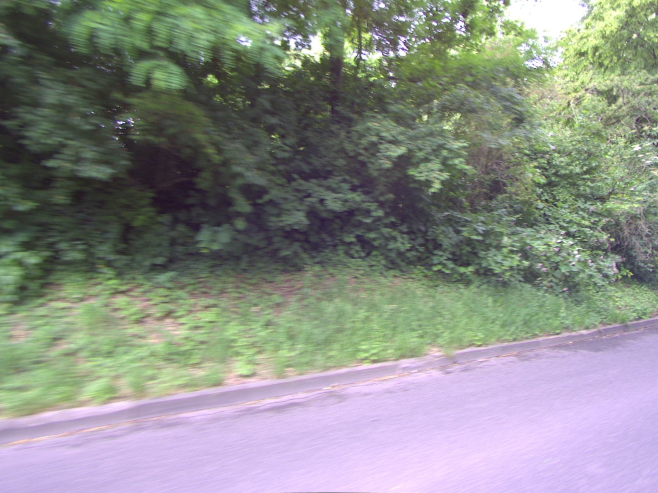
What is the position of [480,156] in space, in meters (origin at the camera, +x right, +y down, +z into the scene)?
(3.67, -2.10, 9.80)

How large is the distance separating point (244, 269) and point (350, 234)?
2136 mm

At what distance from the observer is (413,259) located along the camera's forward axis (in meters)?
8.50

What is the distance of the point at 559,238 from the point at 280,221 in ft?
22.5

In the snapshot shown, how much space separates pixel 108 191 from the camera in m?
6.26

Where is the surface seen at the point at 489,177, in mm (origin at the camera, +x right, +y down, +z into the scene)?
(4654, -1927, 11764)

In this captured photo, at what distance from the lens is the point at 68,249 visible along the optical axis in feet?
17.2

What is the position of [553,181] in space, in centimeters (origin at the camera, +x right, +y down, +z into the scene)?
(636, -176, 1142)

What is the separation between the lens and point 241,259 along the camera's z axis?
661 cm

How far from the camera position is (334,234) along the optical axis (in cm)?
777

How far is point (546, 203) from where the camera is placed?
11.3m

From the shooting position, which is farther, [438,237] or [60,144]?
[438,237]

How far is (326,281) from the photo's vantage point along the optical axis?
6.82m

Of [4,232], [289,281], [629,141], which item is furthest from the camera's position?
[629,141]

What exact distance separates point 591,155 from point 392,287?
839 cm

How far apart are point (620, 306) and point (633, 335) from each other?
2160mm

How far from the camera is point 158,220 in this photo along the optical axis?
21.1ft

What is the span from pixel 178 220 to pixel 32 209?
1977mm

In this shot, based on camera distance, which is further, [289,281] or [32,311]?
[289,281]

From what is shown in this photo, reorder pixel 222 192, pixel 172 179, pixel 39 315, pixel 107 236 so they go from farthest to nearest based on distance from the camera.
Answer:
pixel 172 179, pixel 222 192, pixel 107 236, pixel 39 315

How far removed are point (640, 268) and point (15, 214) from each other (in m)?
15.6

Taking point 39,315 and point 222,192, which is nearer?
point 39,315

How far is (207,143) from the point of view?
195 inches
